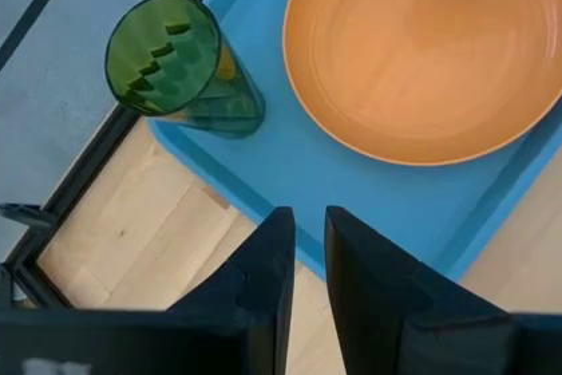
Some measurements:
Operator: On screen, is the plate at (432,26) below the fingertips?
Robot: no
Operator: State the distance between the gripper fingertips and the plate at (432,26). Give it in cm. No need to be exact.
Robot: 35 centimeters
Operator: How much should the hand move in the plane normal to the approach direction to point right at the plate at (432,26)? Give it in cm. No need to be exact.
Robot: right by 14 centimeters, then up by 3 centimeters
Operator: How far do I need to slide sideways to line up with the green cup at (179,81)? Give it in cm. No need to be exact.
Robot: left by 8 centimeters
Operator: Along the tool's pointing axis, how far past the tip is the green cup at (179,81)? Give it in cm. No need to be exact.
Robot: 27 centimeters
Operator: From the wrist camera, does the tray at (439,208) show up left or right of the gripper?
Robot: right
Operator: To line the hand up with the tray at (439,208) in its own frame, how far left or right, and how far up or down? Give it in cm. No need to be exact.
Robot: right by 14 centimeters, then down by 12 centimeters
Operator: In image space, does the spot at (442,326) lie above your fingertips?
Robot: no
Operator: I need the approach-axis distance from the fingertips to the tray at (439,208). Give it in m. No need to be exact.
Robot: 0.24 meters
